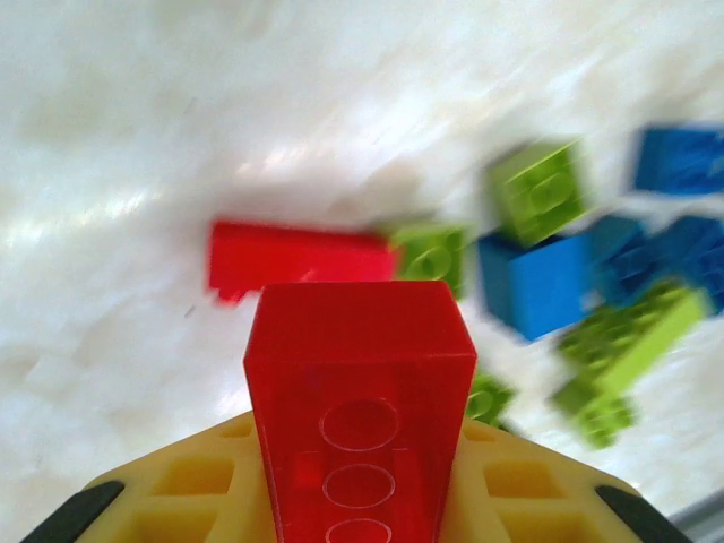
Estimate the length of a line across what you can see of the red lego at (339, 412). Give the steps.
Actual span ≈ 2.9 cm
Endpoints: (253, 412), (463, 412)
Span in the image = 463 - 253 = 210 px
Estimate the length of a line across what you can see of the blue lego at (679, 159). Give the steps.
Actual span ≈ 3.0 cm
Endpoints: (679, 127), (679, 195)
Span in the image = 195 - 127 = 68 px
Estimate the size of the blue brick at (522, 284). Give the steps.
Actual span ≈ 4.2 cm
Endpoints: (484, 287), (588, 281)
Span in the image = √((588 - 484)² + (287 - 281)²) = 104 px
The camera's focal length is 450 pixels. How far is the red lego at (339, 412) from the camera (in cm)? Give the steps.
Depth = focal length × actual span / span in the image = 450 × 2.9 / 210 = 6.2 cm
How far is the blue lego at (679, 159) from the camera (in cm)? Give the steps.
Depth = focal length × actual span / span in the image = 450 × 3.0 / 68 = 19.9 cm
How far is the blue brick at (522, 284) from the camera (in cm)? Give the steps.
Depth = focal length × actual span / span in the image = 450 × 4.2 / 104 = 18.2 cm
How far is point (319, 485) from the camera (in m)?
0.068
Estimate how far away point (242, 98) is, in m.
0.155
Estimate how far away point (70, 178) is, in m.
0.146
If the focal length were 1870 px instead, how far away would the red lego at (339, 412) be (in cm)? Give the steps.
Depth = focal length × actual span / span in the image = 1870 × 2.9 / 210 = 25.8 cm
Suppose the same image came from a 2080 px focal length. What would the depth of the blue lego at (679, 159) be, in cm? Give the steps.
Depth = focal length × actual span / span in the image = 2080 × 3.0 / 68 = 91.8 cm
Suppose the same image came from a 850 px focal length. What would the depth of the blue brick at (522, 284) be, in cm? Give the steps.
Depth = focal length × actual span / span in the image = 850 × 4.2 / 104 = 34.3 cm
